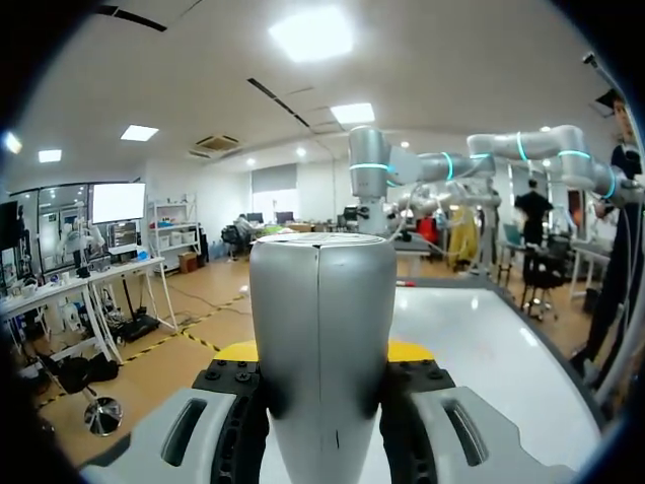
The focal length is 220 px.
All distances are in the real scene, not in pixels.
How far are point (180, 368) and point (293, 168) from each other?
16.259 feet

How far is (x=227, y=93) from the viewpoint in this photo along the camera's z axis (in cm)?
201.7

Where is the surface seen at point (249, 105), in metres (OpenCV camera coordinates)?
(-1.011, -1.905, 2.420)

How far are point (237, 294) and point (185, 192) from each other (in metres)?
3.129

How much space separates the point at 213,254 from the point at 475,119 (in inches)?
244.47

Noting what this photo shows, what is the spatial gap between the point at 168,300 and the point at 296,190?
4.208 m

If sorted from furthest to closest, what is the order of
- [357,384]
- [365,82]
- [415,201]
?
[365,82]
[415,201]
[357,384]

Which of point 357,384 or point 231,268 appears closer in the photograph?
point 357,384

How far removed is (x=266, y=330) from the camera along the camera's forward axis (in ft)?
0.221

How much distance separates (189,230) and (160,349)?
3.659 m

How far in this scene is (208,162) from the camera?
4.560 m

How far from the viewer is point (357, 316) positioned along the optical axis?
63mm

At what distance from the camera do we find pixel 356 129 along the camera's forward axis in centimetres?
50.1

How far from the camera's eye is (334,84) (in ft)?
6.908

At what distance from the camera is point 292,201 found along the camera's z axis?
5.320 metres

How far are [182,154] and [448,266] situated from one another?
19.717ft

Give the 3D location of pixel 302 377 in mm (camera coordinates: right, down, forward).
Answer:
(-7, 46, 63)

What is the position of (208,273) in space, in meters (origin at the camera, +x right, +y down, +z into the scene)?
(-2.222, 0.594, 3.734)

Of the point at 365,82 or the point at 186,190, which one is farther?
the point at 186,190

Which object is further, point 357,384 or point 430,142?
point 430,142

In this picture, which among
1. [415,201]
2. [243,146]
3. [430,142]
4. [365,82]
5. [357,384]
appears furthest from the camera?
[243,146]

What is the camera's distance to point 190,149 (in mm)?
3588

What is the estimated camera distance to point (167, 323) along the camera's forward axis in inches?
64.64
